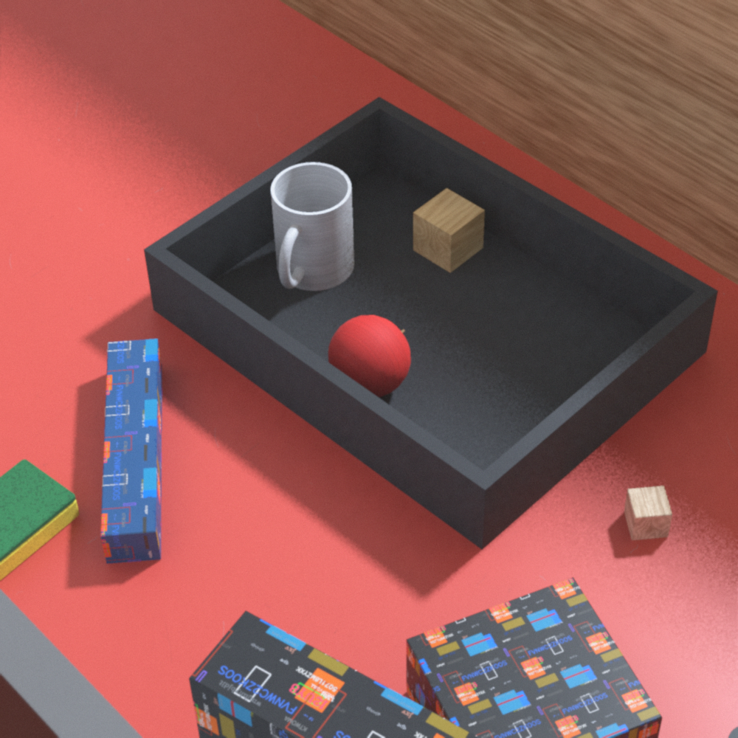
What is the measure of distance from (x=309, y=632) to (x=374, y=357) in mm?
244

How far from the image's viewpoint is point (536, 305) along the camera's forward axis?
148.3 centimetres

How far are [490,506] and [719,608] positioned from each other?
192 millimetres

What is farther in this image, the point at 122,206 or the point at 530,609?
the point at 122,206

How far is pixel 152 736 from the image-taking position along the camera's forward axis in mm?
1187

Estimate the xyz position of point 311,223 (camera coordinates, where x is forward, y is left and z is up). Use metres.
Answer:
(1.443, 0.051, 0.128)

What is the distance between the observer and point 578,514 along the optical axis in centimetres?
132.1

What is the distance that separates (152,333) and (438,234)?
0.906ft

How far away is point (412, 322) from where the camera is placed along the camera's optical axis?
4.827ft

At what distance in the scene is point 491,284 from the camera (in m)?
1.504

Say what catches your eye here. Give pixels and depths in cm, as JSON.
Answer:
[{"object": "cube", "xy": [448, 229], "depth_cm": 148.7}, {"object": "block", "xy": [648, 513], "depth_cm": 128.3}]

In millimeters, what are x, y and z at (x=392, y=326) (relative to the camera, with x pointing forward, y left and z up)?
(1378, -20, 36)

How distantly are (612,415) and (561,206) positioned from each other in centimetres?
21.8

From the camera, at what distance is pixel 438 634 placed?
1.161m

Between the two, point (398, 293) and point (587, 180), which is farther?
point (587, 180)

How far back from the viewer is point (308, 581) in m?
1.280

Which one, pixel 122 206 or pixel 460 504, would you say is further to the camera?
pixel 122 206

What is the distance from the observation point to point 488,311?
1.480 metres
